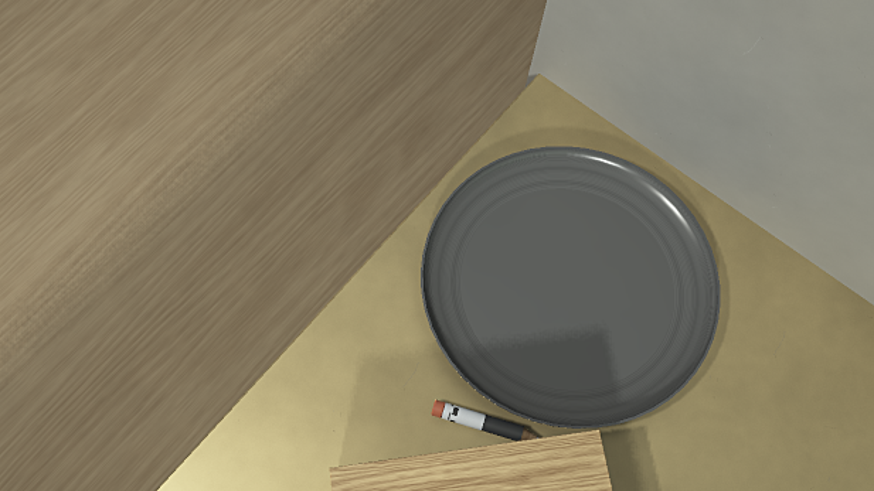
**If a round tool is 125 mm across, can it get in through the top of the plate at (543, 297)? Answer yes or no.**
yes

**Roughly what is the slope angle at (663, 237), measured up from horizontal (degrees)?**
13 degrees

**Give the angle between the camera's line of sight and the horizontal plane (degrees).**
67 degrees

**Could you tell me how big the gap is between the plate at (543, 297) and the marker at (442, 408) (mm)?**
8 mm

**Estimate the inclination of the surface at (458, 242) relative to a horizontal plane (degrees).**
14 degrees

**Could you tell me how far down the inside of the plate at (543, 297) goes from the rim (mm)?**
17 mm

